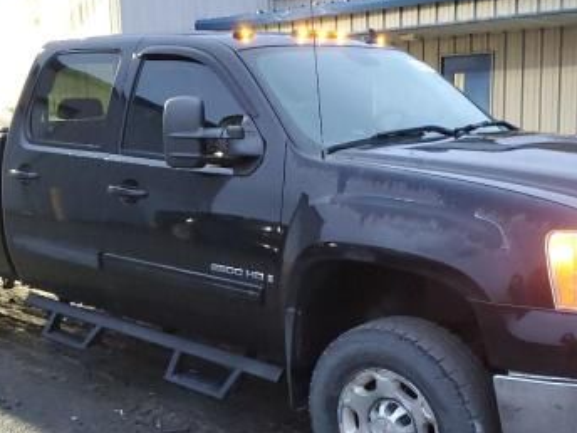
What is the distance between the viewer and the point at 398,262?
3.33m

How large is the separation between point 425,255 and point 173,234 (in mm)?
1515

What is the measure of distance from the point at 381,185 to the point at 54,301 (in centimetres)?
289

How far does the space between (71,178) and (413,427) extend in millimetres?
2490

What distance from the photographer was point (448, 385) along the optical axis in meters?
3.18

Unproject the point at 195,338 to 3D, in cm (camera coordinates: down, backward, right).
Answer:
(67, -468, -51)

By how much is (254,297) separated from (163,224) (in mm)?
677

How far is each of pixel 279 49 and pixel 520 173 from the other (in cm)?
163

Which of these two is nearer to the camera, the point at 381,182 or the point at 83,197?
the point at 381,182

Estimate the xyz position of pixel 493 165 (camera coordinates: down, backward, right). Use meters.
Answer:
(-0.20, -3.45, 0.83)

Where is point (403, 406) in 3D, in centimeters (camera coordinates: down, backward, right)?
(77, -340, 46)

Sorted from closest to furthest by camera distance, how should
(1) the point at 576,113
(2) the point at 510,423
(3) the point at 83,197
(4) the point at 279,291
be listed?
(2) the point at 510,423
(4) the point at 279,291
(3) the point at 83,197
(1) the point at 576,113

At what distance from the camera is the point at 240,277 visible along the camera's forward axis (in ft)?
13.1

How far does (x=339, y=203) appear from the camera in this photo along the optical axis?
353 cm

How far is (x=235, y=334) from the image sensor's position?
4.18m

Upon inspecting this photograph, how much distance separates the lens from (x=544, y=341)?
2.97m

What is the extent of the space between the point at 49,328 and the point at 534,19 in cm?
883

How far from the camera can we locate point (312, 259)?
361cm

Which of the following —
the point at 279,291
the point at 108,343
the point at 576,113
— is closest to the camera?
the point at 279,291

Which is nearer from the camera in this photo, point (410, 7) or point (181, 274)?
point (181, 274)

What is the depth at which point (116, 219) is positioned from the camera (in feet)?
15.1

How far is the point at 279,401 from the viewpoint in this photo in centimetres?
498
